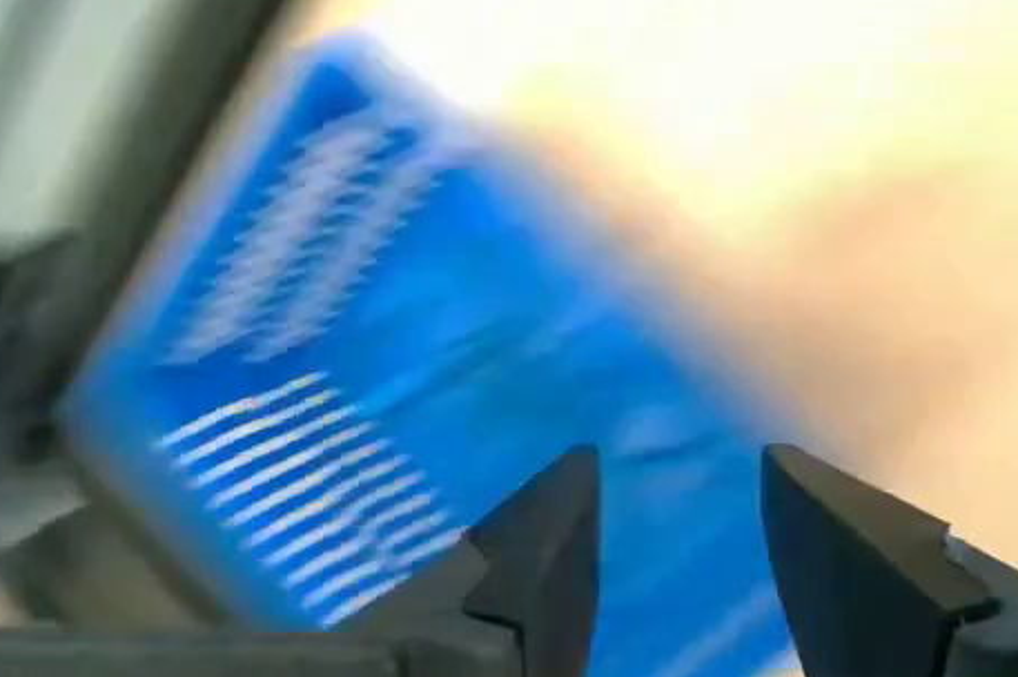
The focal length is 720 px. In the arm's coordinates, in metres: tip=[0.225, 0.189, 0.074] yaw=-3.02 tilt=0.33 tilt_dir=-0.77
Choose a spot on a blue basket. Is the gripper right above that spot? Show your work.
Blue basket: at (373, 344)
Where the gripper would land: (721, 408)
Error right in the image ≈ -0.101 m
Error up in the image ≈ 0.015 m
Image right, in the arm's axes = (cos(yaw), sin(yaw)) = (cos(-3.02), sin(-3.02)) = (-0.993, -0.121)
Image up, in the arm's axes = (-sin(yaw), cos(yaw)) = (0.121, -0.993)
Move = error right × image right + error up × image up = -0.101 × (-0.993, -0.121) + 0.015 × (0.121, -0.993) = (0.102, -0.003) m
Goal = tip + move = (0.225, 0.189) + (0.102, -0.003) = (0.327, 0.186) m
Length of the move = √(0.102² + (-0.003)²) = 0.102 m
Lined up (within 0.02 m)? 0.102 ≥ 0.02, so no
